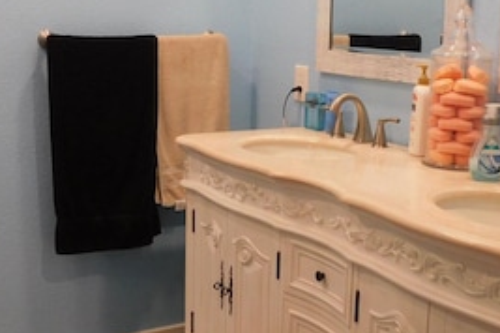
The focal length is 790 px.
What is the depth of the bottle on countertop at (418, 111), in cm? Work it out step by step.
Endpoints: (422, 64), (415, 156)
Real size ≈ 24.9 cm
Size in the image = √((422 - 415)² + (156 - 64)²) = 92 px
Depth = focal length × real size / size in the image = 790 × 24.9 / 92 = 213.8 cm
